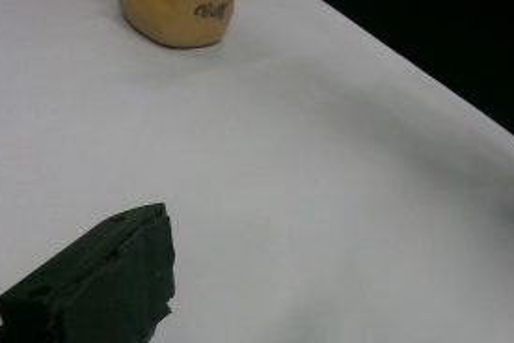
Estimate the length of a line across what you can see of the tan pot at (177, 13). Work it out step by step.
Actual size ≈ 7.8 cm
Edge pixels: (125, 16), (231, 16)
Size in the image = 231 − 125 = 106 px
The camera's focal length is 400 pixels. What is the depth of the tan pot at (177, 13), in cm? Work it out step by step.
Depth = focal length × actual size ÷ size in the image = 400 × 7.8 ÷ 106 = 29.4 cm
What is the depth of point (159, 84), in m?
0.26
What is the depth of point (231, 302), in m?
0.18
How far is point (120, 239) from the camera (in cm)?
7.4
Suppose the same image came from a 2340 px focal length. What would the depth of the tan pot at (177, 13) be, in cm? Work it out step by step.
Depth = focal length × actual size ÷ size in the image = 2340 × 7.8 ÷ 106 = 172.2 cm
